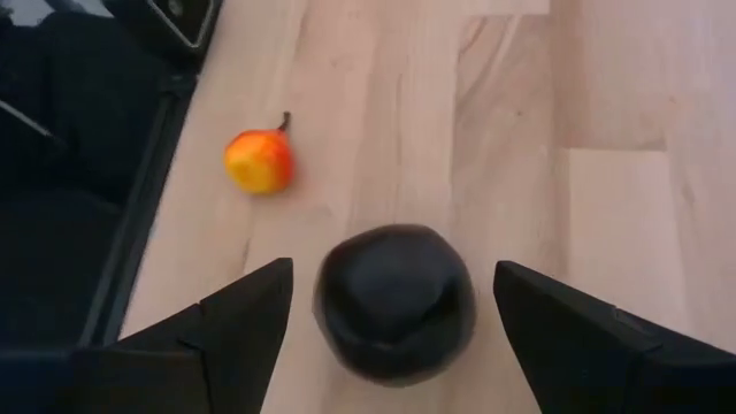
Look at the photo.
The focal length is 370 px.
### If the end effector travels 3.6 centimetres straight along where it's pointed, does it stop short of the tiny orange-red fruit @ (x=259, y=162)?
yep

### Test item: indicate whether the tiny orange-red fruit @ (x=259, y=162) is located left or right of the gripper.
From what I can see, left.

